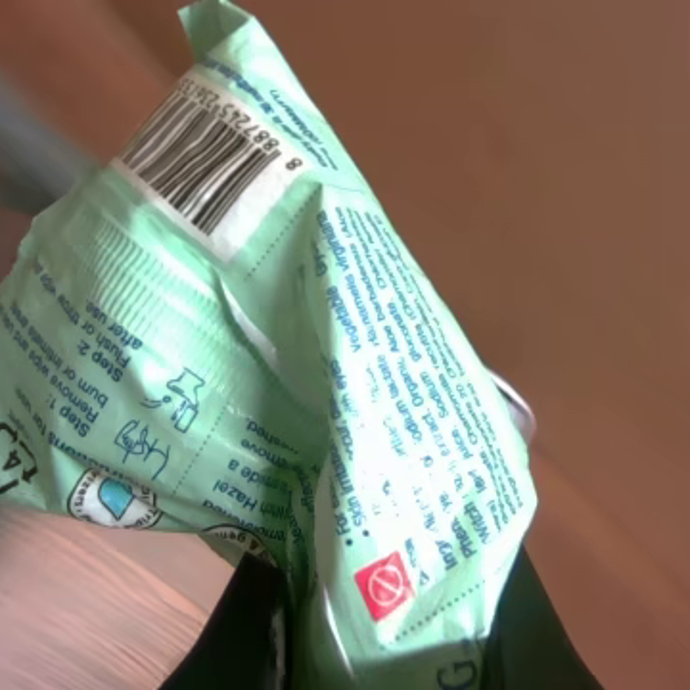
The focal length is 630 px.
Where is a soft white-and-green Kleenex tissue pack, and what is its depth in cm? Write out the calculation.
Position in the image: (213, 380)
Edge pixels: (43, 215), (492, 615)
Size in the image = √((492 - 43)² + (615 - 215)²) = 601 px
Real size ≈ 7.7 cm
Depth = focal length × real size / size in the image = 630 × 7.7 / 601 = 8.1 cm
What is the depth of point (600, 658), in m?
0.749
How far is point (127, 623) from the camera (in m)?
0.469
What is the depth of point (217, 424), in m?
0.080
